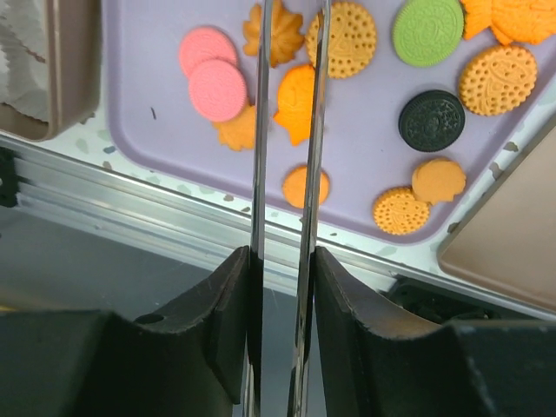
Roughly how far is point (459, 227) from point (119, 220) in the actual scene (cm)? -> 34.2
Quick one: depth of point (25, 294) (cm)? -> 45.9
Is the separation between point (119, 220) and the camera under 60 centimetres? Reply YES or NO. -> YES
